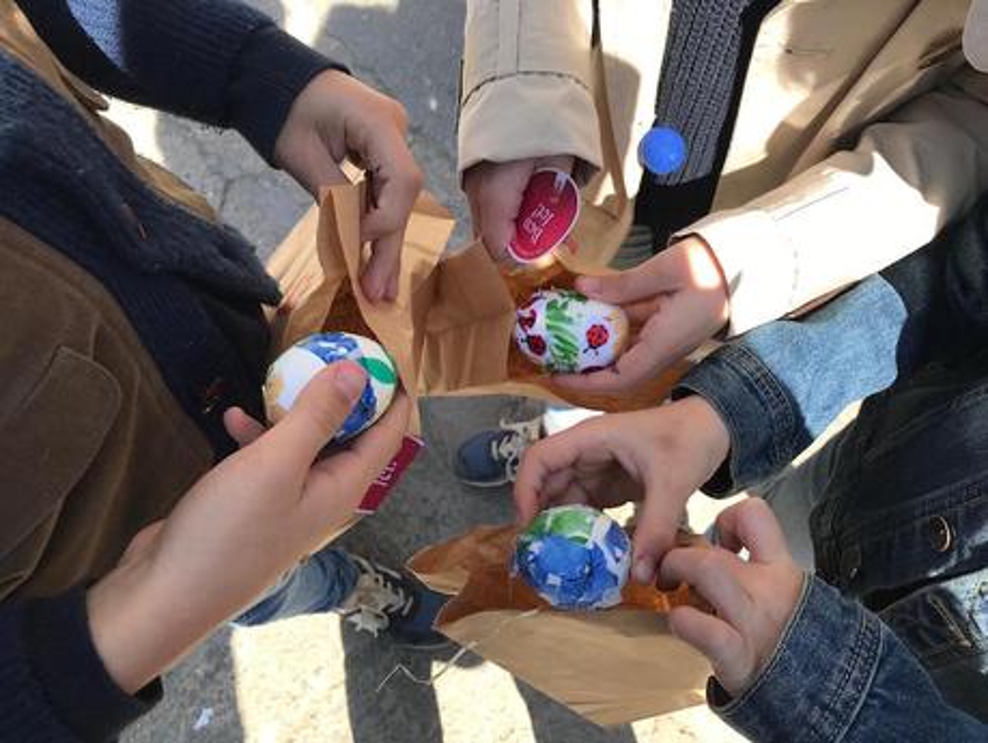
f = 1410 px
A gripper closing on the decorated egg at <321, 358> needs an opening of about 5 cm.
The egg with strawberry design at <571, 332> measures 4 cm across.
Relative to the camera, the decorated egg at <321, 358> sits at a depth of 62 cm.
